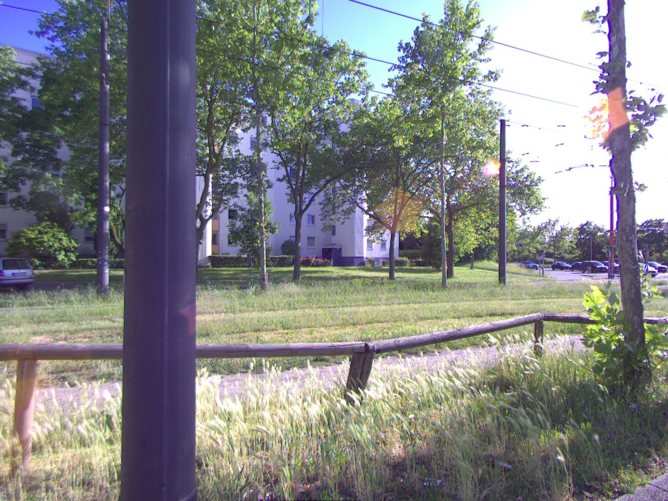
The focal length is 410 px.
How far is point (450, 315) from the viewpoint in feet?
32.8

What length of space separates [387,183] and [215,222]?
20.1m

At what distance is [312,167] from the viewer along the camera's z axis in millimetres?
29256

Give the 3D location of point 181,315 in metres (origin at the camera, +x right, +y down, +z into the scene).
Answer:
(-3.50, 1.43, 9.34)

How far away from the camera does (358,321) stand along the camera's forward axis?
8.66 m

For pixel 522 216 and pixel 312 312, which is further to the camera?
pixel 522 216

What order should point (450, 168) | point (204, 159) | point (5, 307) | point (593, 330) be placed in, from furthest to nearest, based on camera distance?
point (450, 168)
point (204, 159)
point (5, 307)
point (593, 330)

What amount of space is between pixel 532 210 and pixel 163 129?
3478cm

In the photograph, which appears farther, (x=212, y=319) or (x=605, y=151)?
(x=212, y=319)

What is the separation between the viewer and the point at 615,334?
4.48m

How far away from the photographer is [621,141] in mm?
4401

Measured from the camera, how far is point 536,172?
106 ft

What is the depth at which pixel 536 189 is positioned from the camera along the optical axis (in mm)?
31413

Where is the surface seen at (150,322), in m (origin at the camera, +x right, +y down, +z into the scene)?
(-3.46, 1.30, 7.62)

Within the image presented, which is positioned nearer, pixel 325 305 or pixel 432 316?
pixel 432 316

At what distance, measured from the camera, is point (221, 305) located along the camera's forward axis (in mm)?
11066

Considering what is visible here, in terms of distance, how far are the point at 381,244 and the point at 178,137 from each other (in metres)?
59.3

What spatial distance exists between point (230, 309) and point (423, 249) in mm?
41441

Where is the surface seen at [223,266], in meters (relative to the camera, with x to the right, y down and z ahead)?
(-9.65, 1.34, 35.64)

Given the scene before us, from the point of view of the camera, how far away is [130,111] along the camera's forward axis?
5.89ft

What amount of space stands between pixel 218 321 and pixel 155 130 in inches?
253

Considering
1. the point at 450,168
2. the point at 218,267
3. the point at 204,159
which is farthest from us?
the point at 450,168

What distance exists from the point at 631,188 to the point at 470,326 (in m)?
3.81
